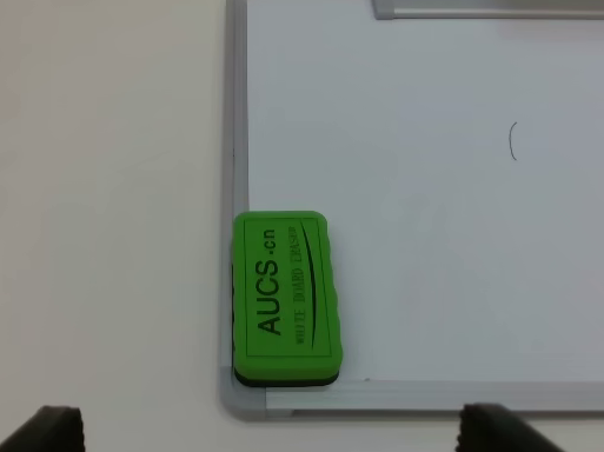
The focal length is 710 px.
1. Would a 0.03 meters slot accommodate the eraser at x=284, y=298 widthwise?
no
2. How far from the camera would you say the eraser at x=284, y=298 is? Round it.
0.38 meters
